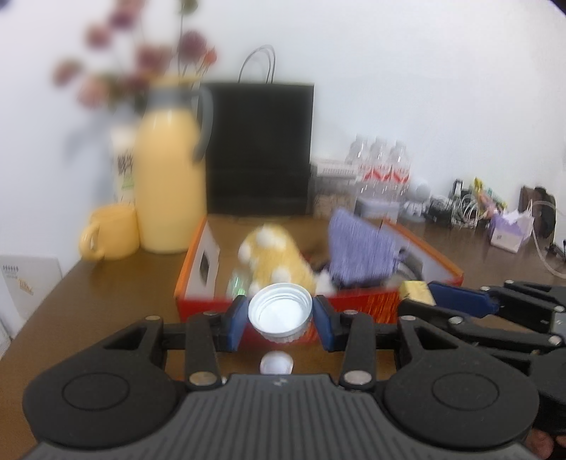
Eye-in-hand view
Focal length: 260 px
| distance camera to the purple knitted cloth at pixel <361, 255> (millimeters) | 307 |
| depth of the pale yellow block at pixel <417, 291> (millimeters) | 171 |
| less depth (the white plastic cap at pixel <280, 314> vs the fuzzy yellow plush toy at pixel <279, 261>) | white plastic cap |
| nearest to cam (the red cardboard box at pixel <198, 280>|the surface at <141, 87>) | red cardboard box at pixel <198, 280> |
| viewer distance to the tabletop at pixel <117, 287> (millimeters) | 335 |
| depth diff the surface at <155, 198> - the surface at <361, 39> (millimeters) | -156 |
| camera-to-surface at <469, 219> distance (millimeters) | 709 |
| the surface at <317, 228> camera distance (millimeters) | 460 |
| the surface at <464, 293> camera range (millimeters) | 154 |
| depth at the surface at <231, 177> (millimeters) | 568 |
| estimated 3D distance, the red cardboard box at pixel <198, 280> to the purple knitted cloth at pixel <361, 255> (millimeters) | 194 |
